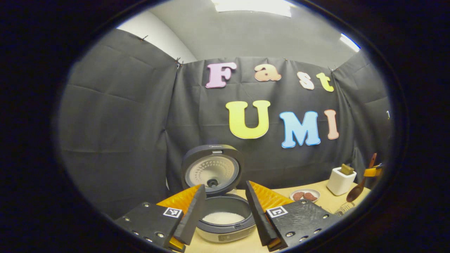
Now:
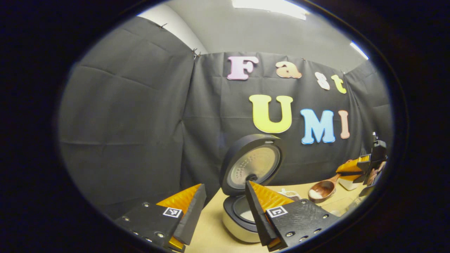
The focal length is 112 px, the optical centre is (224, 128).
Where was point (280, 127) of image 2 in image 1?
[256, 132]
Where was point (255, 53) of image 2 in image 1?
[235, 58]
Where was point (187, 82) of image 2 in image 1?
[169, 93]
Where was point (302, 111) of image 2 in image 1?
[281, 115]
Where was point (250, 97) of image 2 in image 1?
[227, 105]
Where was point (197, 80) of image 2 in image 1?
[178, 91]
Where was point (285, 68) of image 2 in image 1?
[264, 71]
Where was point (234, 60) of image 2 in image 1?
[213, 67]
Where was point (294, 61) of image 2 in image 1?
[274, 62]
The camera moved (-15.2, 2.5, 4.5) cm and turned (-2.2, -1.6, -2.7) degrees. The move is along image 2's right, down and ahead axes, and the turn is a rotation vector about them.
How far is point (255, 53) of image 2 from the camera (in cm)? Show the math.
Match in image 1: (235, 58)
Lens distortion: too large to triangulate
Depth ≈ 93.3 cm
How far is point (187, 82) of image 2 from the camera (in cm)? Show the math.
Match in image 1: (169, 93)
Lens distortion: too large to triangulate
Depth ≈ 94.2 cm
